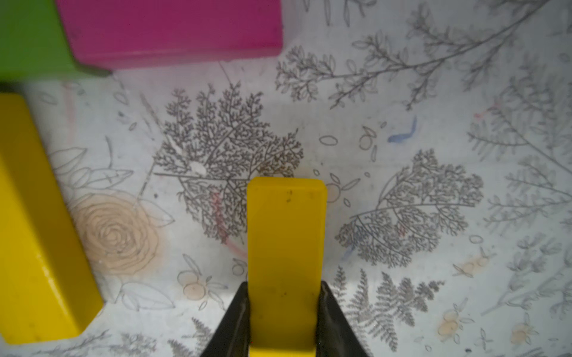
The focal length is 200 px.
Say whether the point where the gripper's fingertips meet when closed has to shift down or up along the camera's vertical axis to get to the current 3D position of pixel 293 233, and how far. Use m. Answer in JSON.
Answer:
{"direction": "up", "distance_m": 0.031}

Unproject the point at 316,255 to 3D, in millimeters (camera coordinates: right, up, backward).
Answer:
(13, -28, -78)

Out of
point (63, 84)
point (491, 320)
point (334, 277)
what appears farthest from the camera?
point (491, 320)

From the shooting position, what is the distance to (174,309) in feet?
0.34

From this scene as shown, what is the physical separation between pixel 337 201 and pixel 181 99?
7.6cm

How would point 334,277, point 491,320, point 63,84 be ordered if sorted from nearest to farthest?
point 63,84
point 334,277
point 491,320

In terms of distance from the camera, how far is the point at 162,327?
105 millimetres

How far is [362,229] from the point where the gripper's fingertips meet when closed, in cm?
4.7

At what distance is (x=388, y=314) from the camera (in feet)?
0.39

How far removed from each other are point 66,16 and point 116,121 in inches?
1.18

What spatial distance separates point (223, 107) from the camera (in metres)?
0.08

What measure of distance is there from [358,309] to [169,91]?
0.14 metres

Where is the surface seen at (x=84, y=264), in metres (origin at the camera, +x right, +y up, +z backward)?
(-0.088, -0.035, -0.088)

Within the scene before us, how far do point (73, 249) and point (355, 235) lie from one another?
0.410 feet

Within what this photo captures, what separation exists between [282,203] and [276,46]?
0.05 meters

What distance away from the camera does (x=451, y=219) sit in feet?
0.34

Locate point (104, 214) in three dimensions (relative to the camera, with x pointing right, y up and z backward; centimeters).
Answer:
(-7.6, -1.5, -8.5)

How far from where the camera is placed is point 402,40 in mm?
78

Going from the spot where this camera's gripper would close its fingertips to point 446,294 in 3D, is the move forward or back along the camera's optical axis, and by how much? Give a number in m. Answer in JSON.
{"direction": "forward", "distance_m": 0.023}

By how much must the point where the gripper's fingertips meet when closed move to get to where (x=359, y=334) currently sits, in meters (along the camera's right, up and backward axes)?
(0.045, -0.037, -0.026)

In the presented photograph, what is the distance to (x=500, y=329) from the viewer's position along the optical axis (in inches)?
5.19

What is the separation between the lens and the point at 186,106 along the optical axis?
0.08m

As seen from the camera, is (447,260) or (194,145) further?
(447,260)

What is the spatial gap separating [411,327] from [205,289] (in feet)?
0.41

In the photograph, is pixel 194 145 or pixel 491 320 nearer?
pixel 194 145

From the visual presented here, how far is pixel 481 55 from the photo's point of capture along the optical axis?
8.2cm

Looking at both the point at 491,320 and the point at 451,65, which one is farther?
the point at 491,320
